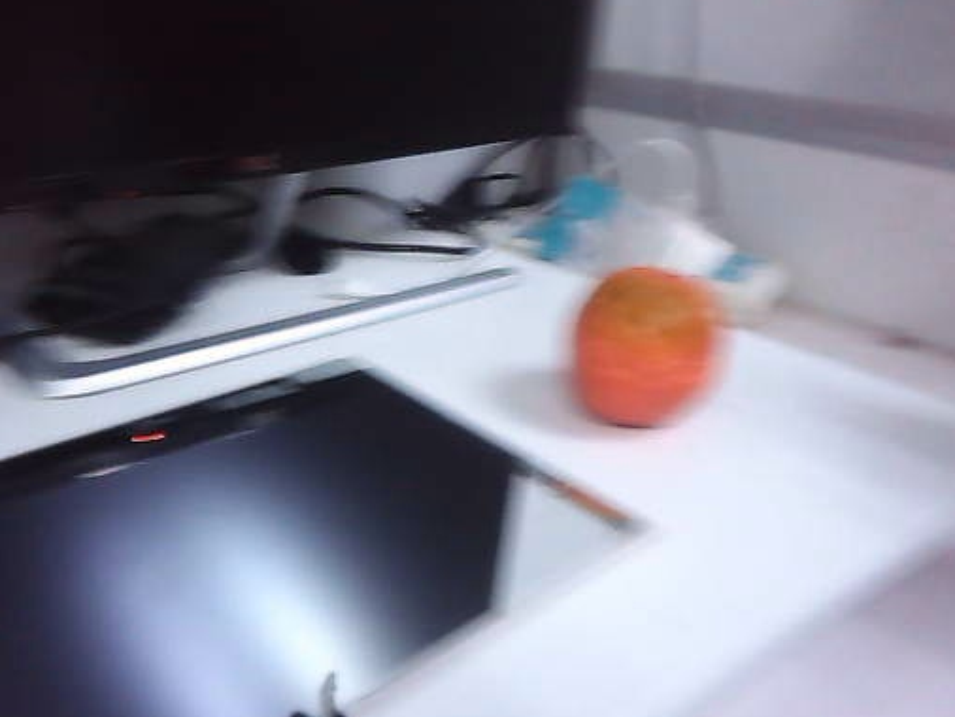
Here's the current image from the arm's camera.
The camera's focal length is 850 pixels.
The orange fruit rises 67 mm from the tabletop.
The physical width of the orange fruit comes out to 61 mm.
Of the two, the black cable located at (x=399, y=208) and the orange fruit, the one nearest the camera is the orange fruit.
